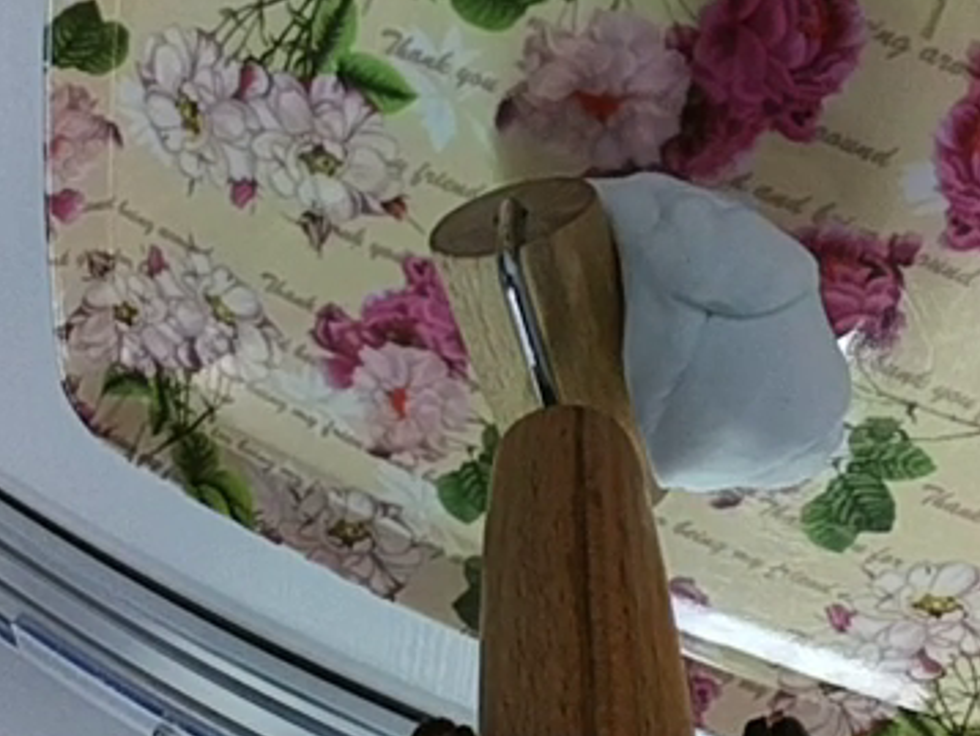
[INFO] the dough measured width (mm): 32
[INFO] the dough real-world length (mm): 46
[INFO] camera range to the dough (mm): 140
